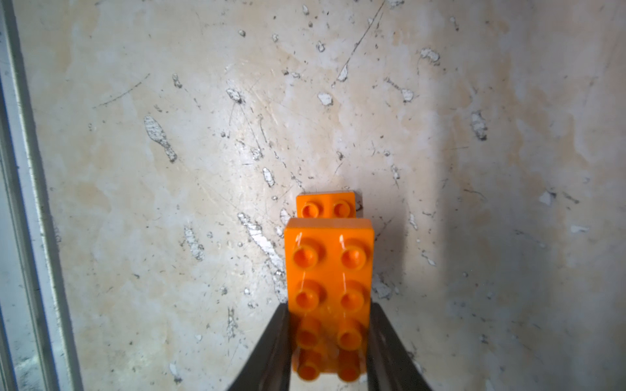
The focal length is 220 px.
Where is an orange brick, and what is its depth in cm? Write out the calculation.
Location: (329, 246)
Endpoints: (288, 299), (370, 299)
Size in the image = 370 - 288 = 82 px
True size: about 2.8 cm
Distance from the camera = focal length * true size / size in the image = 220 * 2.8 / 82 = 7.5 cm
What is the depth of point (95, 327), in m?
0.142
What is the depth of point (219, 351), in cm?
13.9
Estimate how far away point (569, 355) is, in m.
0.126
